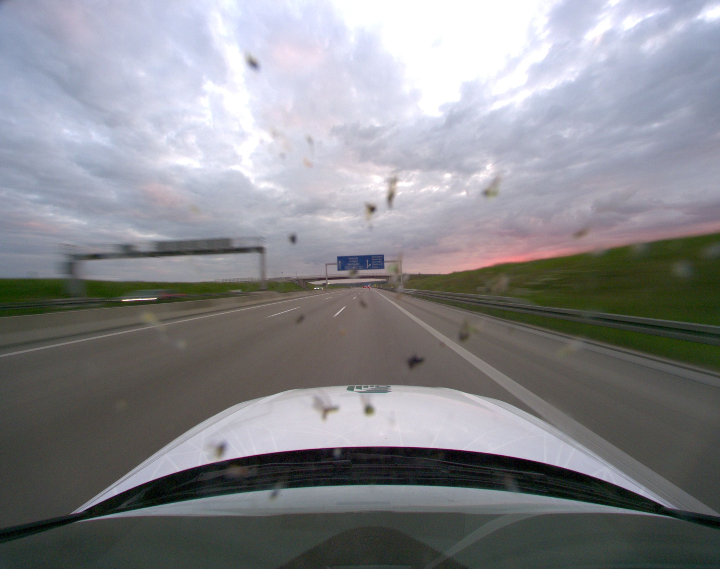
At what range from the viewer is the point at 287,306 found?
21326 mm

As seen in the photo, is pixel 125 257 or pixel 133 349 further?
pixel 125 257

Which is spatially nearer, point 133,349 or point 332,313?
point 133,349

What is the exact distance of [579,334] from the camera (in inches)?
293

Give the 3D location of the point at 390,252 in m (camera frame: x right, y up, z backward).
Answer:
(6.90, 8.06, -73.22)

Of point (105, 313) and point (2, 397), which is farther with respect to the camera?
point (105, 313)

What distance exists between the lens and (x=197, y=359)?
577 centimetres

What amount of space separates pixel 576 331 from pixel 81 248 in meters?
43.7

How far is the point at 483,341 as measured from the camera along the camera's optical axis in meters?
7.12

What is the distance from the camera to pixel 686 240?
10928 mm

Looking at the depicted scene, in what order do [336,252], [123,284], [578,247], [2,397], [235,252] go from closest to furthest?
[2,397] → [578,247] → [235,252] → [123,284] → [336,252]

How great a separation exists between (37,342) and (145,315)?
4265 millimetres

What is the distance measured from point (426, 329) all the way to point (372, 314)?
5278 millimetres

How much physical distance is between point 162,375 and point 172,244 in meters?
30.9

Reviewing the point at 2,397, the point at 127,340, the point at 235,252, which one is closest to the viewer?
the point at 2,397

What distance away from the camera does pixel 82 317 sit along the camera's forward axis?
9700mm

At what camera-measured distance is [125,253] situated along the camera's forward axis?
28.8m

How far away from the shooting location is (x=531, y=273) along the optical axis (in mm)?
17667

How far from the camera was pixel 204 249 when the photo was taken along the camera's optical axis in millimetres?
28670

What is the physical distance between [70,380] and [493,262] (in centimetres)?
3010

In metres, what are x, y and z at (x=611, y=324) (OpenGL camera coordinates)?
(5.53, -0.92, -6.05)

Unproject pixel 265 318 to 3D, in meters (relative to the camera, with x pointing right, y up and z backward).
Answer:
(-4.90, -1.74, -13.29)

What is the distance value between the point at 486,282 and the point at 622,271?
1149 centimetres
